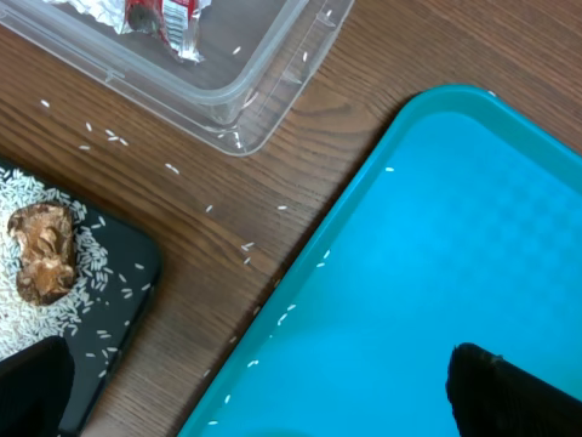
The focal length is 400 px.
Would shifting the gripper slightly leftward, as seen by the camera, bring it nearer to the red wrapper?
yes

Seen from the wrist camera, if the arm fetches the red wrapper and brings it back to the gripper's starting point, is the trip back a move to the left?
no

